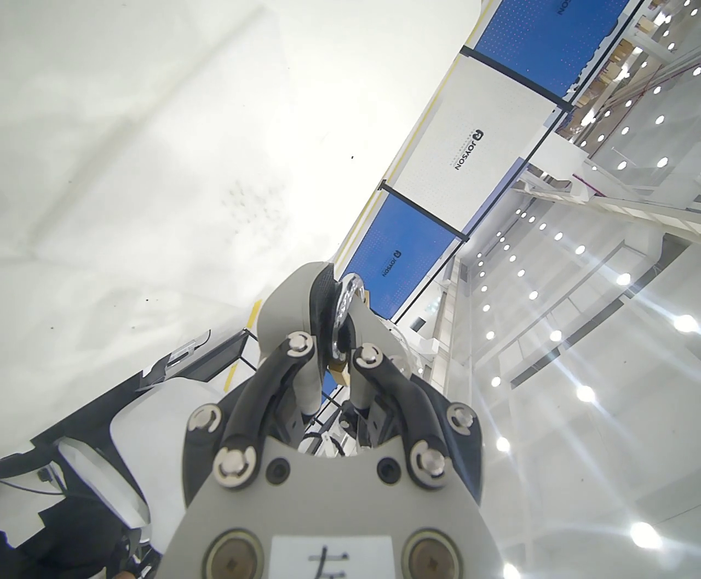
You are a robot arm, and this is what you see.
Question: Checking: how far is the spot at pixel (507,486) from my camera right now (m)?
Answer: About 6.448m.

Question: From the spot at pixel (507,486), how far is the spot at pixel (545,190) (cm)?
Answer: About 979.0cm.

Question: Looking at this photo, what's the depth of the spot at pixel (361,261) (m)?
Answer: About 3.710m.

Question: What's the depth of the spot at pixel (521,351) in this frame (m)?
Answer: About 7.953m.

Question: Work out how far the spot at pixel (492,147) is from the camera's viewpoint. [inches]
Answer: About 99.6in.

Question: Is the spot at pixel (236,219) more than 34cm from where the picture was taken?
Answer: No.

